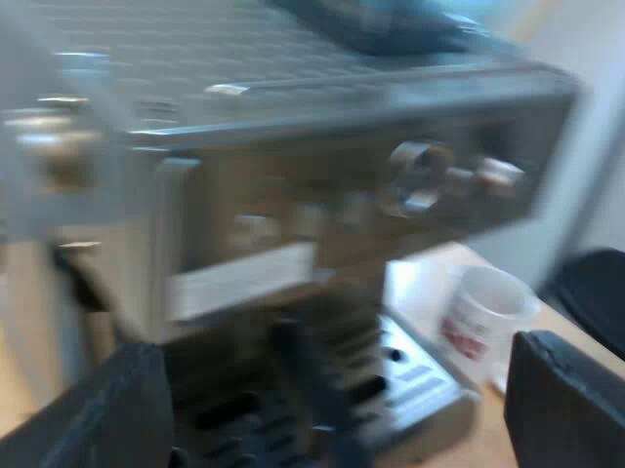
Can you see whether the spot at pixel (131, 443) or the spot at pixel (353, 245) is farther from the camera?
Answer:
spot at pixel (353, 245)
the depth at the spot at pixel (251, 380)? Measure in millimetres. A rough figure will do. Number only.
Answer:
469
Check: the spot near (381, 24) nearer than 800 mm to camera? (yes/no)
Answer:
Yes
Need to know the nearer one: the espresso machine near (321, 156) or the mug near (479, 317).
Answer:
espresso machine
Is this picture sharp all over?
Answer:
No, most of it is blurry, including the front of the metal machine.
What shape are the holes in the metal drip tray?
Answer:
Some are elongated slots with rounded ends, and at least one is a small round hole.
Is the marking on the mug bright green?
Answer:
No, the marking on the mug is red.
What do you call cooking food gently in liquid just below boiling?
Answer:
Simmering
